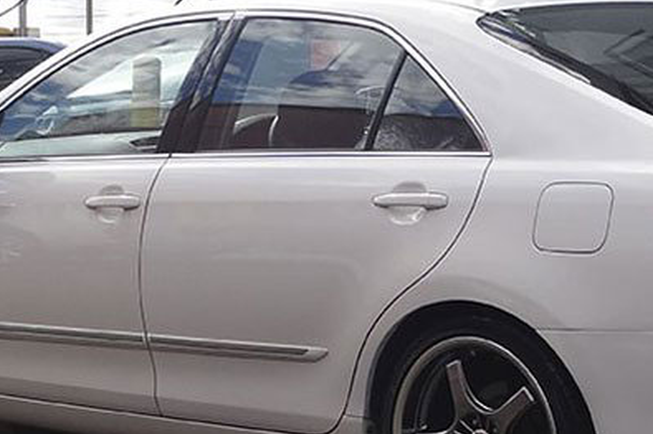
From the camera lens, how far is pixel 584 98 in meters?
4.79

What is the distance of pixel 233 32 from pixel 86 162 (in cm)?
61

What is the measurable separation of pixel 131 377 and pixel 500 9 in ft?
5.01

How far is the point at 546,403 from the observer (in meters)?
4.65

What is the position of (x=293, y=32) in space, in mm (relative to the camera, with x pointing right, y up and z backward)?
(-95, 537, -5598)

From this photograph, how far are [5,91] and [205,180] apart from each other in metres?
1.17

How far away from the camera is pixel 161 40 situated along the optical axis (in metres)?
5.93

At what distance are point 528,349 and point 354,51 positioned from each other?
1.15 metres

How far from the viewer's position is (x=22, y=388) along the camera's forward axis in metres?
6.03

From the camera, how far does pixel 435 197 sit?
490 cm

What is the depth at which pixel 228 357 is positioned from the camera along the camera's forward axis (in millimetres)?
5390

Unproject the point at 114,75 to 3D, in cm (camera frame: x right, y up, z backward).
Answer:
(-65, 44, -602)

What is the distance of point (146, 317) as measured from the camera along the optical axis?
5.58 metres

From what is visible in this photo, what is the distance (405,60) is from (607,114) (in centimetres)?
74

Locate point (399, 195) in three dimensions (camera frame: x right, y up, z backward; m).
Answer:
(0.19, 0.06, -4.98)

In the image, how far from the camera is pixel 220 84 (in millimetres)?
5674

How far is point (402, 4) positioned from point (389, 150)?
49 cm

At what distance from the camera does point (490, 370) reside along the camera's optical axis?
4849mm
